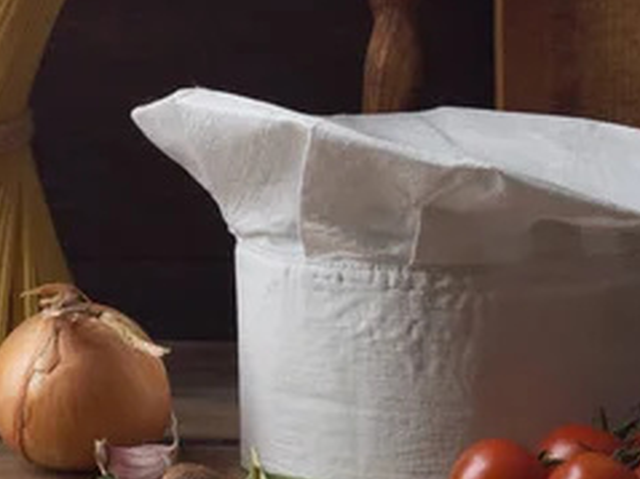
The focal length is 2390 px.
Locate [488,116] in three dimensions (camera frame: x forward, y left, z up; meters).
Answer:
(1.36, -0.09, 0.07)

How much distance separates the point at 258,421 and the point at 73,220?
0.41m

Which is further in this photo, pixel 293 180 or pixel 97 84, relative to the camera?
pixel 97 84

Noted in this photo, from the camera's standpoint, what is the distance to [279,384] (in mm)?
1185

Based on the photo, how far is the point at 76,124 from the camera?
5.16 ft

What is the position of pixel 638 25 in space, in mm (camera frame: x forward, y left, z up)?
(1457, -192, 129)

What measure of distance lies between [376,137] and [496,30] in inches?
10.8

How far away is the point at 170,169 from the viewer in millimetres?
1579

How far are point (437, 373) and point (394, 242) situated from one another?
0.07 m

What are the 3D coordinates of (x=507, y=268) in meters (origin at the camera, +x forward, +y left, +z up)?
(1.14, -0.09, -0.01)

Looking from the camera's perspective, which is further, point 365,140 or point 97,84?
point 97,84

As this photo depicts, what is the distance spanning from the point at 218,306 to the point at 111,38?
0.19m

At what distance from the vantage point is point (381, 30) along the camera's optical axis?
4.87 feet

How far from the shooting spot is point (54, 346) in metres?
1.23

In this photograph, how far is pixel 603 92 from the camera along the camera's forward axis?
1460mm

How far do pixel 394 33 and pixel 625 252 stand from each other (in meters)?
0.36

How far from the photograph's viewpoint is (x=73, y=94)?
1567 mm

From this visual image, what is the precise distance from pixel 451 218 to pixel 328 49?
1.51ft

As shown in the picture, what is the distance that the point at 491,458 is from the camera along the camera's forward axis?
110cm

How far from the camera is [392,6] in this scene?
4.86 ft

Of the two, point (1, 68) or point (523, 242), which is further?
point (1, 68)
